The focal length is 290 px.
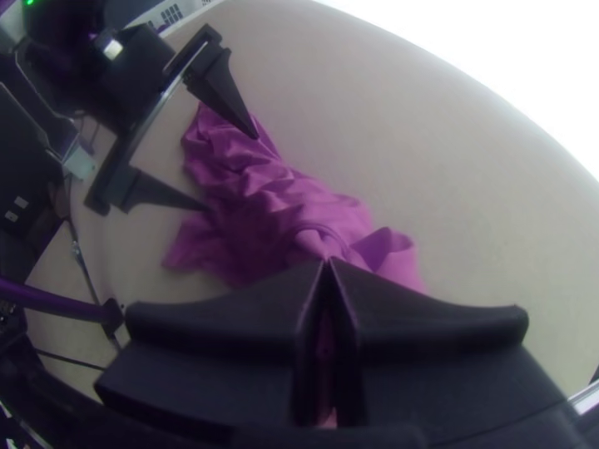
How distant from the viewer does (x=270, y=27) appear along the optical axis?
543mm

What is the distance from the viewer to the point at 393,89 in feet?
1.385

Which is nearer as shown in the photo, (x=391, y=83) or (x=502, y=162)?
(x=502, y=162)

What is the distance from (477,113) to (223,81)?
40.9 centimetres

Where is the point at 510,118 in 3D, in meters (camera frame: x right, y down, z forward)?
(0.362, -0.175, 0.369)

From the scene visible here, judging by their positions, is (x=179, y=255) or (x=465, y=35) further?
(x=465, y=35)

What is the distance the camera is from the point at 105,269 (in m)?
0.393

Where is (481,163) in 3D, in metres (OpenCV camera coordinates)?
(0.266, -0.085, 0.352)

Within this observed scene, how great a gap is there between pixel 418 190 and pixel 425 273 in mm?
111

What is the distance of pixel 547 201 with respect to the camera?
1.022ft

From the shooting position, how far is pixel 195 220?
37.6cm

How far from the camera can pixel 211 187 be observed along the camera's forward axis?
1.230 feet

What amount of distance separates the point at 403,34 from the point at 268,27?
0.308 m

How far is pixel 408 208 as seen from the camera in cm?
35.1

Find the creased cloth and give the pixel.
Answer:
(283,199)

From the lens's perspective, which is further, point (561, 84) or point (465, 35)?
point (465, 35)

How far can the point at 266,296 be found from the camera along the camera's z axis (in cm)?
6.4

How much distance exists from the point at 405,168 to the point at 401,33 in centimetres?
35.2
